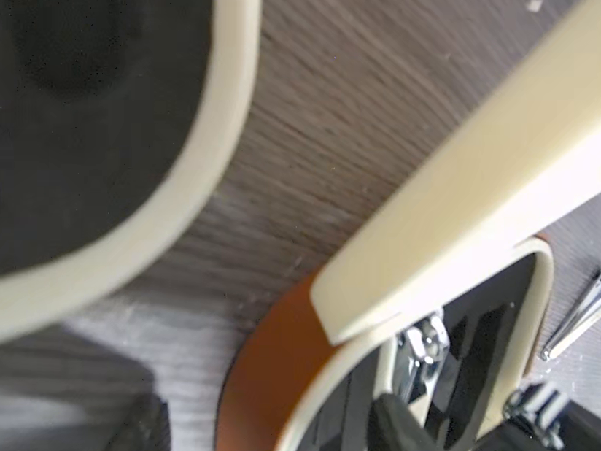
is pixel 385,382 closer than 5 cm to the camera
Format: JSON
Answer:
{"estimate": false}
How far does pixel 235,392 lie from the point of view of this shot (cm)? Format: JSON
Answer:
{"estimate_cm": 10.7}
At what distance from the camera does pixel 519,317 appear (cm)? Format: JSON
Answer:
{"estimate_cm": 15.8}
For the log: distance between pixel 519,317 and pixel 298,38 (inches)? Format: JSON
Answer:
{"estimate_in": 4.5}
